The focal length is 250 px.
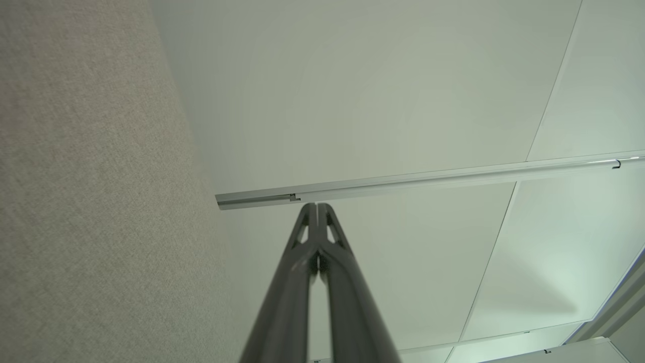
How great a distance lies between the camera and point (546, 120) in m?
0.588

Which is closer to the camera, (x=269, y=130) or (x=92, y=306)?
(x=92, y=306)

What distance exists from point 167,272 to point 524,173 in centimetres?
82.0

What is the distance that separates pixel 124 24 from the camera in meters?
0.225

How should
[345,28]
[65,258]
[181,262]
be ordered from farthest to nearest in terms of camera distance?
[345,28]
[181,262]
[65,258]

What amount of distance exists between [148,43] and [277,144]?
32.7 cm

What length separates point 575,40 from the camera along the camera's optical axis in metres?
0.493

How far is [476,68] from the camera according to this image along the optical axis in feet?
1.712

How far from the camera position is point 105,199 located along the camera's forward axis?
7.15 inches

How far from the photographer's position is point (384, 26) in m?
0.471

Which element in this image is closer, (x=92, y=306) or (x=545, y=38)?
(x=92, y=306)

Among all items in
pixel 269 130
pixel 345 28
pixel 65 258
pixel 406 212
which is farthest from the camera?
pixel 406 212

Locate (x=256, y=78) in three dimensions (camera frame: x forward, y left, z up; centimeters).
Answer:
(50.5, 13.1, 19.8)

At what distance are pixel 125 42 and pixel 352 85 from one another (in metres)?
0.390

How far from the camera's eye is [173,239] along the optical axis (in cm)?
26.4

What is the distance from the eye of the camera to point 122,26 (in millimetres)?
222

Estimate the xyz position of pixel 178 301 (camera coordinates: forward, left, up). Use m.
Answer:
(0.260, 0.152, -0.133)

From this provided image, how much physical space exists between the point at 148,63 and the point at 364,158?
457mm

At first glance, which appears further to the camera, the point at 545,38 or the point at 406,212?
the point at 406,212

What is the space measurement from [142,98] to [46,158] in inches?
4.69

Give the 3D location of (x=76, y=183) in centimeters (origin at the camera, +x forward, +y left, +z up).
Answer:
(16.0, 16.3, -0.5)

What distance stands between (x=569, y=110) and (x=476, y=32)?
332 mm

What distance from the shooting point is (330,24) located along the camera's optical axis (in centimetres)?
46.6
